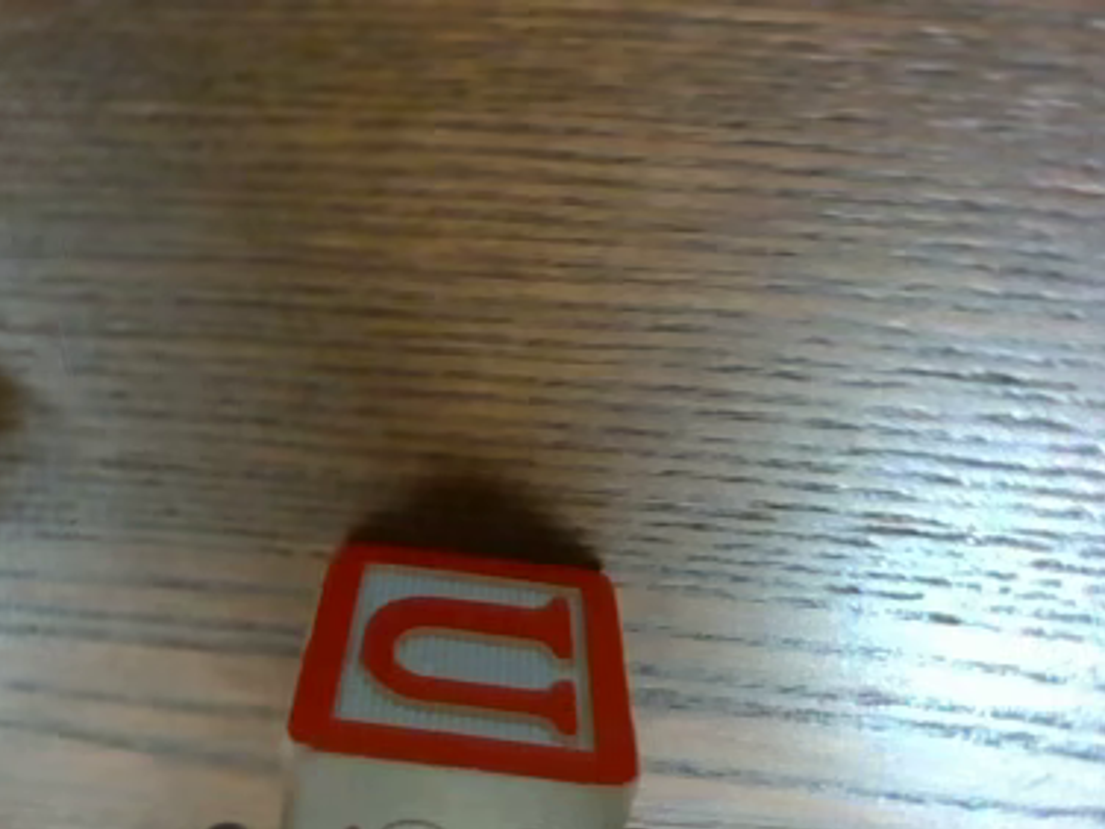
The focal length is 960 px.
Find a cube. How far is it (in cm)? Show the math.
Location: (465, 745)
Edges: (292, 747), (634, 786)
Size in pixels = √((634 − 292)² + (786 − 747)²) = 344 px
Real size ≈ 2.9 cm
Distance = focal length × real size / size in pixels = 960 × 2.9 / 344 = 8.1 cm
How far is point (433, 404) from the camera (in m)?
0.093
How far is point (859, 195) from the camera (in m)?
0.080
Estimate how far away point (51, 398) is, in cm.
9.5
